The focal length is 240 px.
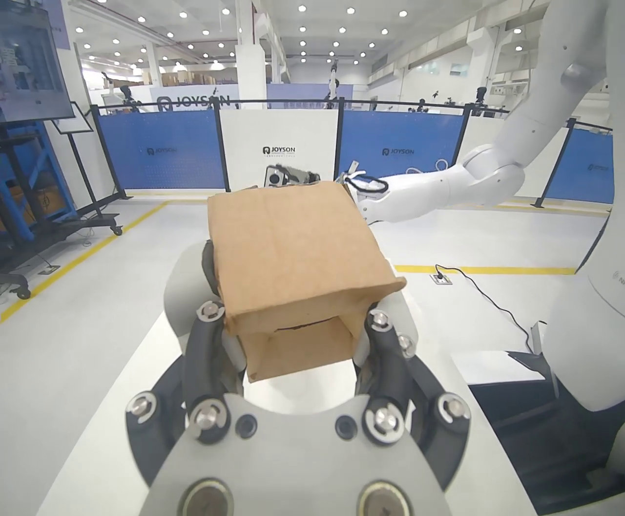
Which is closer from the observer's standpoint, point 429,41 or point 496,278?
point 496,278

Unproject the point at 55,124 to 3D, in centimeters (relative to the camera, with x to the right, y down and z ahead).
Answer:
(-213.8, -121.5, 185.0)

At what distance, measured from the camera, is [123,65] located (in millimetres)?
3906

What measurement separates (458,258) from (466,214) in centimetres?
123.8

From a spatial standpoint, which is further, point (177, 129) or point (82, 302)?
point (177, 129)

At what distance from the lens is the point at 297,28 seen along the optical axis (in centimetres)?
536.3

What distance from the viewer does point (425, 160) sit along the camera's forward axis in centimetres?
289.8

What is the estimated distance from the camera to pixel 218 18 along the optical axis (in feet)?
14.138

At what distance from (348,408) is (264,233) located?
0.229ft

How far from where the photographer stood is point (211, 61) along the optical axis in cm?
469.4

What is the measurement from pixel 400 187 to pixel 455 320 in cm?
128.3

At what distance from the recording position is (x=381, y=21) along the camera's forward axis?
5.022 metres

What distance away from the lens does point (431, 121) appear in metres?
2.667

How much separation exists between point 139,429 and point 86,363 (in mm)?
1441

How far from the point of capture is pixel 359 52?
5820 millimetres

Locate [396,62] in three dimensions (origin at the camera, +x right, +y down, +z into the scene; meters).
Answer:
(2.484, -5.063, 5.616)

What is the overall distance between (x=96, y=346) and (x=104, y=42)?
5331mm

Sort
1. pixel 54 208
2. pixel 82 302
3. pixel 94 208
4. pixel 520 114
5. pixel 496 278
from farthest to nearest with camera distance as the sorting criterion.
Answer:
pixel 94 208 > pixel 54 208 > pixel 496 278 > pixel 82 302 > pixel 520 114

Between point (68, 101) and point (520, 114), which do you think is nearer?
point (520, 114)

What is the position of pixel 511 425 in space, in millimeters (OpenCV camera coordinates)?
(587, 449, 585)

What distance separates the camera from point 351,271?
0.298 feet

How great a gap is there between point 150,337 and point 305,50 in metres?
7.828

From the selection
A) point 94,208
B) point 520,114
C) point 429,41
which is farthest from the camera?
point 429,41
